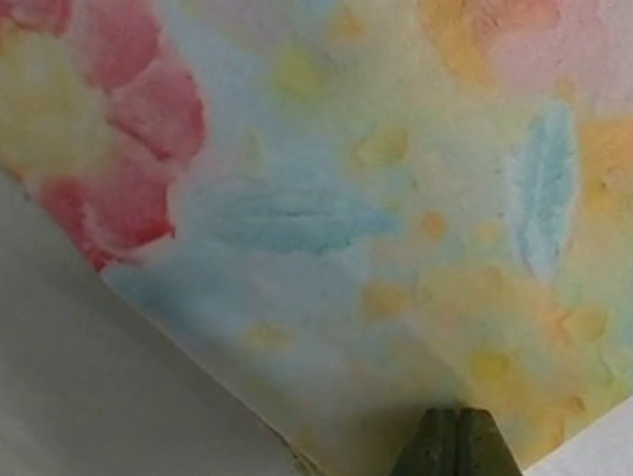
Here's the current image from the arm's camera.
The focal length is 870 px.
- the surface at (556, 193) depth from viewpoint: 136 mm
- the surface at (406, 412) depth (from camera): 144 mm
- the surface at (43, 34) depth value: 125 mm
